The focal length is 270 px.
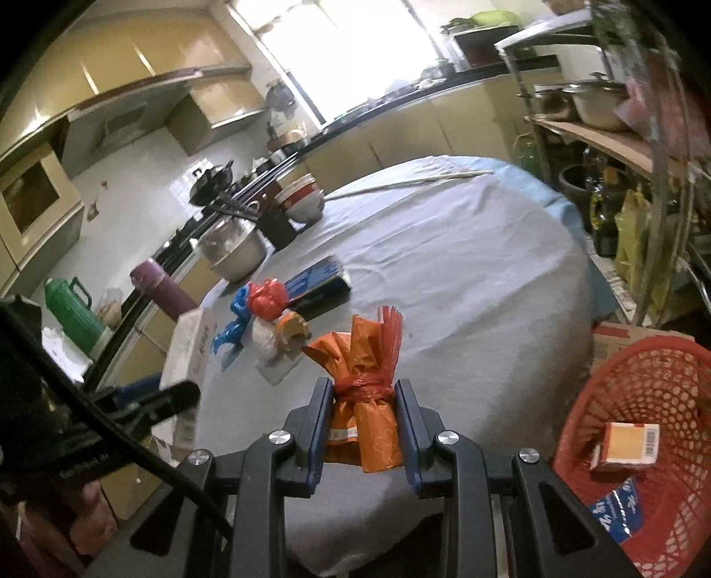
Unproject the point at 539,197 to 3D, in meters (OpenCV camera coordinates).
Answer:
(0.232, -0.149, 0.274)

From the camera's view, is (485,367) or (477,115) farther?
(477,115)

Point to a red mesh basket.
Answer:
[658, 369]

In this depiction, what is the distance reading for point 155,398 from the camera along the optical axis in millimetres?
125

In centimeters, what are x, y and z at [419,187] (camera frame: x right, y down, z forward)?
(11.7, -24.8, 48.9)

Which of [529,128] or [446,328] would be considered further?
[529,128]

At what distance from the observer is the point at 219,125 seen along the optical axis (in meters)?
1.231

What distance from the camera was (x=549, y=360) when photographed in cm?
16.5

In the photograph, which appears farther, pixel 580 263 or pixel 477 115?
pixel 477 115

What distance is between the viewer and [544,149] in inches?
27.30

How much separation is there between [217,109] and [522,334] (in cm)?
196.1

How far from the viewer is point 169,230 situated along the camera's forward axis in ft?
4.007

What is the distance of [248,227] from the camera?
630 mm

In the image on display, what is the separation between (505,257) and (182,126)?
1.950 metres

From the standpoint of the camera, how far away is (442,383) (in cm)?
19.8

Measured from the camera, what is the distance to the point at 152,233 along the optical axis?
3.680ft

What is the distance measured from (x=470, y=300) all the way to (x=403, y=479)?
164 millimetres

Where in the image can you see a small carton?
[627, 447]

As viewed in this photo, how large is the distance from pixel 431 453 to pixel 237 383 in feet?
1.117
